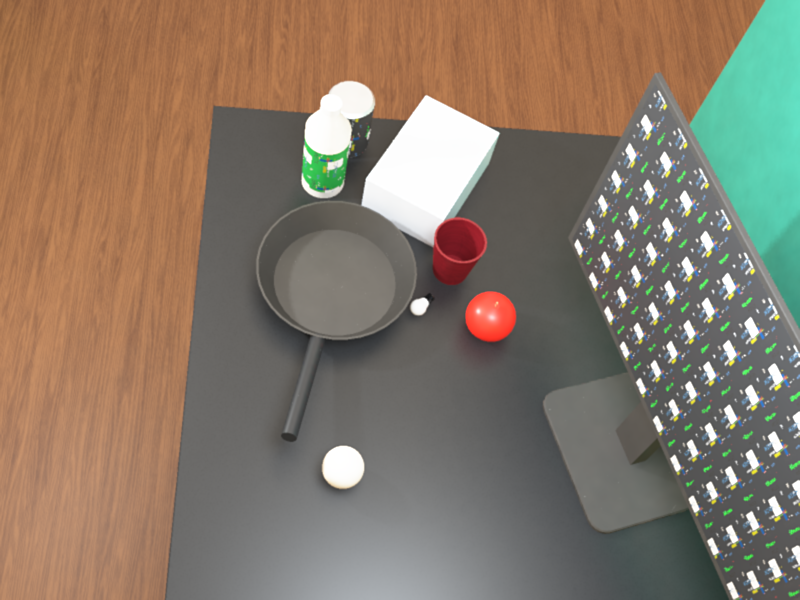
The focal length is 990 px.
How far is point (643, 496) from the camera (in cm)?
140.7
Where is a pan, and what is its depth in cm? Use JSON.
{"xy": [333, 280], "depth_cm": 151.5}
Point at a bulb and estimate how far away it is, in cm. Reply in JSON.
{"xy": [421, 304], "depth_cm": 149.3}
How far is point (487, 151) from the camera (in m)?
1.575
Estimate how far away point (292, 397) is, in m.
1.358
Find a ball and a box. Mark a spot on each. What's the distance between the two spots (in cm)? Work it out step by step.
Ball: at (343, 467), depth ≈ 132.1 cm
Box: at (429, 169), depth ≈ 154.2 cm
Offset in the image plane ≈ 44.3 cm
Depth offset = 154.2 − 132.1 = 22.1 cm
Straight-line distance = √(offset in the image plane² + depth offset²) = √(44.3² + 22.1²) = 49.5 cm
